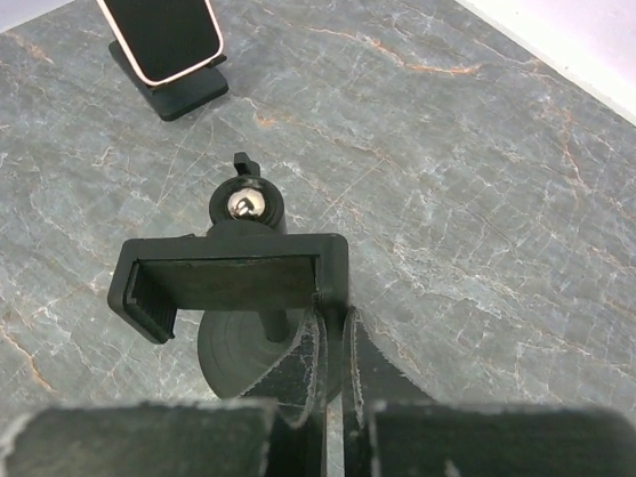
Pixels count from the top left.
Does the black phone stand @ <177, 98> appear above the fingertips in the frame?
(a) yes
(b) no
(a) yes
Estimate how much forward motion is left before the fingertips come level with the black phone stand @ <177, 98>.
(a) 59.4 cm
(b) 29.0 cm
(b) 29.0 cm
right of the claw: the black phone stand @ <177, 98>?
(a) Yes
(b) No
(b) No
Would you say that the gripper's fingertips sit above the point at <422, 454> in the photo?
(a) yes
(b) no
(a) yes
